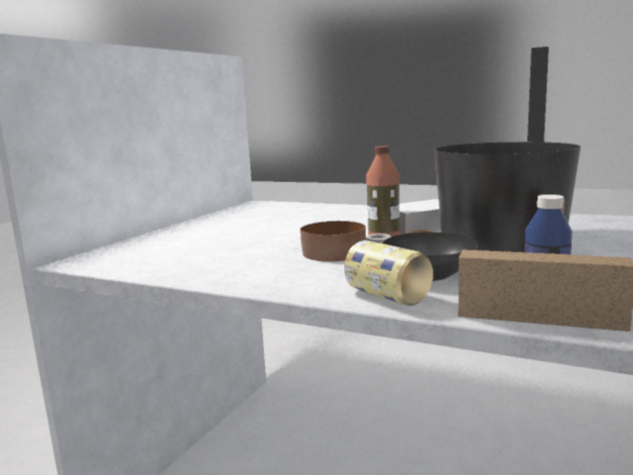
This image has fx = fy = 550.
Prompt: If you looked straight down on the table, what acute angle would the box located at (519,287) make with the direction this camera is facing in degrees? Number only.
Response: 69

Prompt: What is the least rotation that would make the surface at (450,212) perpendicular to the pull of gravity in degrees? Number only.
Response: 85

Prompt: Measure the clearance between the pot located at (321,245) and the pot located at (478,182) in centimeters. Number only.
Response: 14.2

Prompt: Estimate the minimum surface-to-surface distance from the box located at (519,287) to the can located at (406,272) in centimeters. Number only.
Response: 4.6

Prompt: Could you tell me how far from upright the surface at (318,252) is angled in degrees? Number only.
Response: 5

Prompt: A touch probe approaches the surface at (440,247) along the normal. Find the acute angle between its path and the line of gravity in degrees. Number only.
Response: 54

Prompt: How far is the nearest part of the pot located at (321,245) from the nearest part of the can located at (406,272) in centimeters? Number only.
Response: 13.5

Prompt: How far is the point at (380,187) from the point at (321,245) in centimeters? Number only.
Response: 20.1

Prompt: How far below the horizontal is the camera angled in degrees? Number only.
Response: 14

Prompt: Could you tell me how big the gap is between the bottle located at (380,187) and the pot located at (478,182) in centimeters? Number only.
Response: 8.2

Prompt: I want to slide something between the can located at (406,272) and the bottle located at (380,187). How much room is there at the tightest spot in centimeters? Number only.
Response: 27.1

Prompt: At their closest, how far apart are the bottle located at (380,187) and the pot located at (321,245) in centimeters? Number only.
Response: 6.2

